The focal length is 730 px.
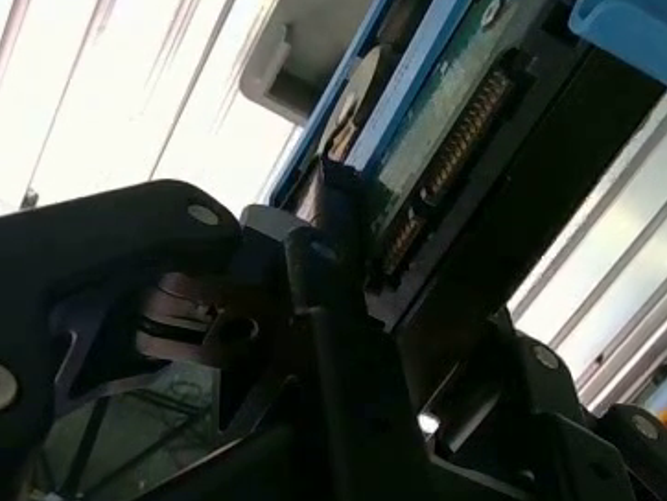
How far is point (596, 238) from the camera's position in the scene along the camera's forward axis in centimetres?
48.0

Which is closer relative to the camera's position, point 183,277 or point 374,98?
point 183,277

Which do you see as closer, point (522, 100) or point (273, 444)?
point (273, 444)

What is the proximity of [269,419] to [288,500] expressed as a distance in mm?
20

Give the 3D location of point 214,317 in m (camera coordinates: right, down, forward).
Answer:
(-0.018, 0.010, 0.109)

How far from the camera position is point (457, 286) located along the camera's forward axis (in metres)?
0.116

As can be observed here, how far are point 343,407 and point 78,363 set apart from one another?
0.037 m

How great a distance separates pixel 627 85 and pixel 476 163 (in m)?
0.023

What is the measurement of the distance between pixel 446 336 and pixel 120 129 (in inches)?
14.23

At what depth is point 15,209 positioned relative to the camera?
0.462 meters

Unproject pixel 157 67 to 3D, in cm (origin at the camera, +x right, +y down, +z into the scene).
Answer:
(-10.0, -10.5, 42.4)

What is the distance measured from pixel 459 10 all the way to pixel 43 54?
0.338m

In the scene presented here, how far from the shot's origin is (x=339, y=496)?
7.0 cm

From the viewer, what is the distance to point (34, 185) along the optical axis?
45.8cm

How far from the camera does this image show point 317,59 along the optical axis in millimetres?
414

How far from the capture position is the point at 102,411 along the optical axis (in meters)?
1.489

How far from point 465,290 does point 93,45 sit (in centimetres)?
36.0

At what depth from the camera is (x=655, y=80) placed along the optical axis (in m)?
0.099

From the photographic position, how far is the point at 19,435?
66mm

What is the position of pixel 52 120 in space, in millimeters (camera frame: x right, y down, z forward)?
(-166, -77, 438)

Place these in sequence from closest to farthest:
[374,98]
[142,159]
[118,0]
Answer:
[374,98], [118,0], [142,159]

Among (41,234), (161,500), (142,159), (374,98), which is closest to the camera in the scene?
(161,500)

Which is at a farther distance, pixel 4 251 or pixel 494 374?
pixel 494 374
